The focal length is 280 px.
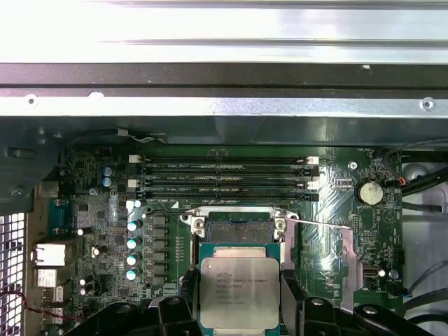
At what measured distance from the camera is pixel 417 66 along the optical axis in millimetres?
94

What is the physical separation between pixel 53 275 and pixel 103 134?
0.397 ft

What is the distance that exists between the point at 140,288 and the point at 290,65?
8.79 inches

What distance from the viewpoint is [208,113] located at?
0.314 ft

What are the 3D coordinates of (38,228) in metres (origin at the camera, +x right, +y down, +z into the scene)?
(-0.149, 0.045, 0.221)

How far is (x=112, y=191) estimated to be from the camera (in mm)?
245

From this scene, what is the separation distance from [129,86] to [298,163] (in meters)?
0.17

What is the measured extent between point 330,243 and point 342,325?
145 millimetres

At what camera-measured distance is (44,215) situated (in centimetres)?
22.7

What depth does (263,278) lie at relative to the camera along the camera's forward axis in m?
0.15

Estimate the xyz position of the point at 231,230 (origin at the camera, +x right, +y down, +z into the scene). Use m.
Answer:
(0.007, 0.050, 0.240)

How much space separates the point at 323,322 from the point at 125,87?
0.11 m

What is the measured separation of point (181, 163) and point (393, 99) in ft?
0.58

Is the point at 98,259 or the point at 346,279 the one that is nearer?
the point at 346,279

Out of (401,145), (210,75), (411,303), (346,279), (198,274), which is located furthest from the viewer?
(401,145)

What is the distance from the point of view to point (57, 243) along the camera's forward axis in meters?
0.22

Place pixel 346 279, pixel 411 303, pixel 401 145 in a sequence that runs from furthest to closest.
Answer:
pixel 401 145 → pixel 411 303 → pixel 346 279

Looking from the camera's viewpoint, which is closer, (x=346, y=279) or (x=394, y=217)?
(x=346, y=279)

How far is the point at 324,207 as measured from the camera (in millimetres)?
243

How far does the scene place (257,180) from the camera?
242mm

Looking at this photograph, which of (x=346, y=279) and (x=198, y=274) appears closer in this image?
(x=198, y=274)

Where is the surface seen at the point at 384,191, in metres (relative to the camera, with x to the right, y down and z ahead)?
(0.143, 0.017, 0.243)

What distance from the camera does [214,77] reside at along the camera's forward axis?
9.5cm
